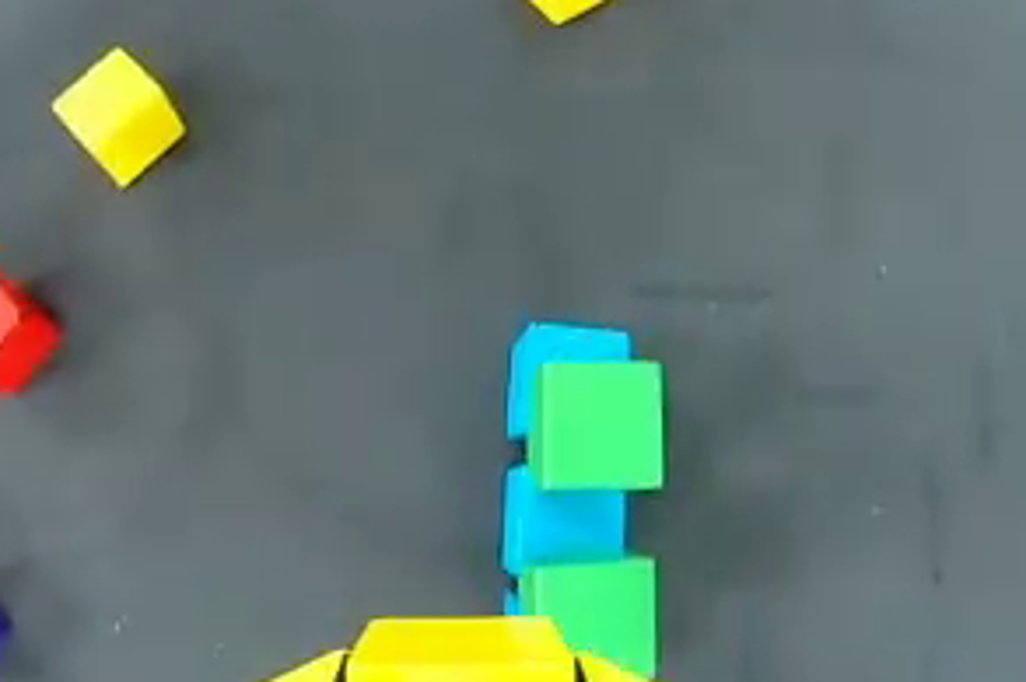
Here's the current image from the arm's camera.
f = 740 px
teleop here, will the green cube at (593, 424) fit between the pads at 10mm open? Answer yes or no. no
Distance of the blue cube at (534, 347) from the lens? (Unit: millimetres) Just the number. 204
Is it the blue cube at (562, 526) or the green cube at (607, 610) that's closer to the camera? green cube
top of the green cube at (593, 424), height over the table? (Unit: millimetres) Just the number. 58
